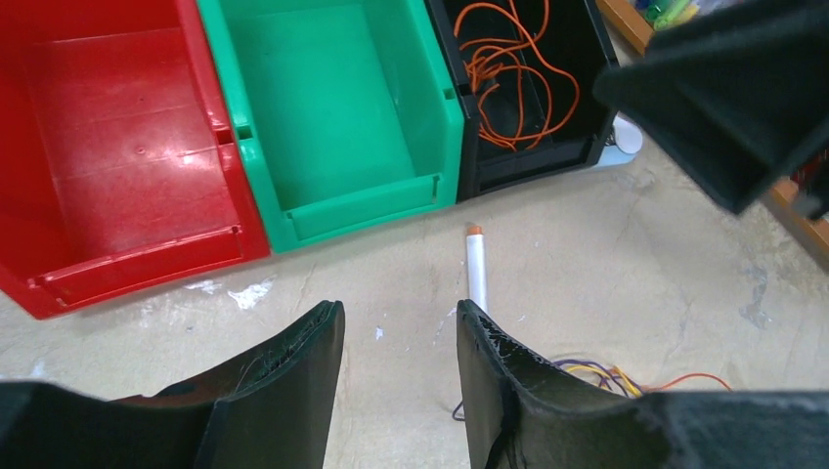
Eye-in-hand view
Of the green bin at pixel (343, 105) and the white stick, the fingertips are closer to the white stick.
With the gripper as reference, the black bin at pixel (574, 43) sits to the right.
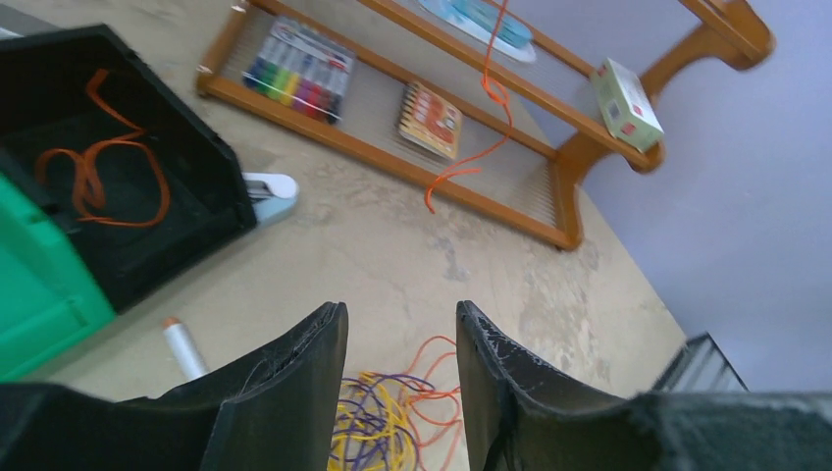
With the gripper as reference, the black bin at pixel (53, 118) sits to the left.
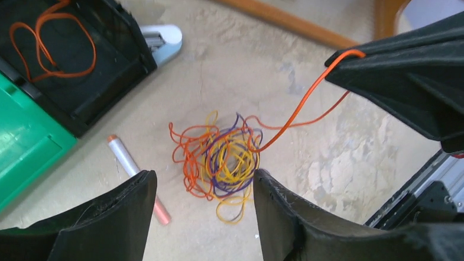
With the gripper as reference, the black bin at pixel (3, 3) sits to the left.
